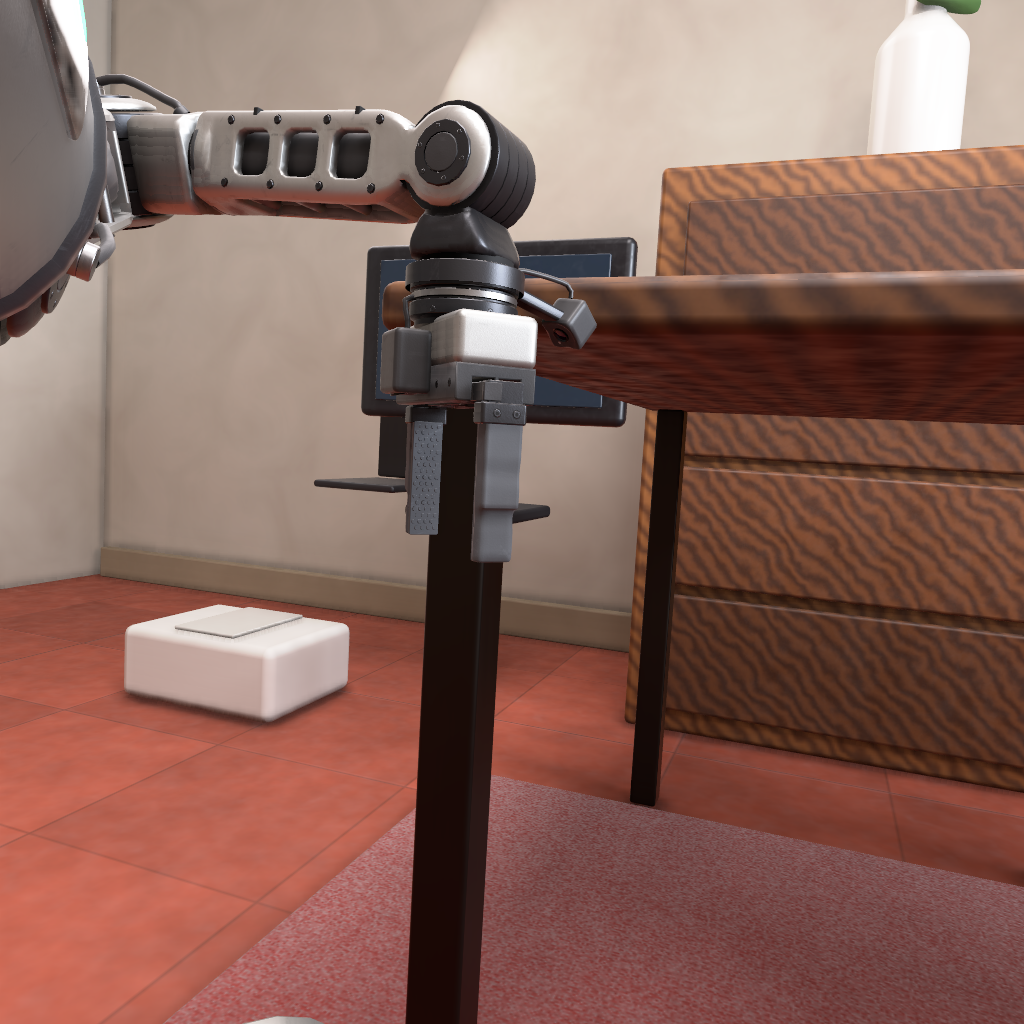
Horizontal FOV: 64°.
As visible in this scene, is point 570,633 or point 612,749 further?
point 570,633

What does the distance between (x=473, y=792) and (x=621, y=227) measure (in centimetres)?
241.0

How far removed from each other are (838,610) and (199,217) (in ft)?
9.505

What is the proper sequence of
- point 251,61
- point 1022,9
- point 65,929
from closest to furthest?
point 65,929, point 1022,9, point 251,61

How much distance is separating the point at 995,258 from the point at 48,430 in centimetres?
333.3

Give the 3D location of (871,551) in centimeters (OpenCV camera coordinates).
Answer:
(79.0, 8.7, 178.7)

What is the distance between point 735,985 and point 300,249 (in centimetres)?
291.4

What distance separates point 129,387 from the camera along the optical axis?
11.558 ft

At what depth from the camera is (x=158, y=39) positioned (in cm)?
336.1

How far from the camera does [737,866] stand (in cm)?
132.0

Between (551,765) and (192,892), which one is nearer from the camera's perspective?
(192,892)

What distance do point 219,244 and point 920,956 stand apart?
3.284 m

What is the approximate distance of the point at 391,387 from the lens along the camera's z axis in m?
0.456

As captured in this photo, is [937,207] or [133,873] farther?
[937,207]

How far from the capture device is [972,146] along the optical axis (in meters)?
2.353

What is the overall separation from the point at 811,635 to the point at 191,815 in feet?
4.370

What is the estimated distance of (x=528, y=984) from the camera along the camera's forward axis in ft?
3.287

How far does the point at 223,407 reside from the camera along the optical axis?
3.351 meters

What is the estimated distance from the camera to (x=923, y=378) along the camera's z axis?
0.740 metres

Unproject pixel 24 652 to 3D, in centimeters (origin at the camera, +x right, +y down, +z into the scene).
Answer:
(-140.9, 40.6, 235.0)

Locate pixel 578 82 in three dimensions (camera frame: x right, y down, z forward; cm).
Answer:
(22.5, -145.3, 275.0)

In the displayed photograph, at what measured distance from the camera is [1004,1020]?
0.986 m

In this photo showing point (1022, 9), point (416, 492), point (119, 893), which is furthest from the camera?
point (1022, 9)
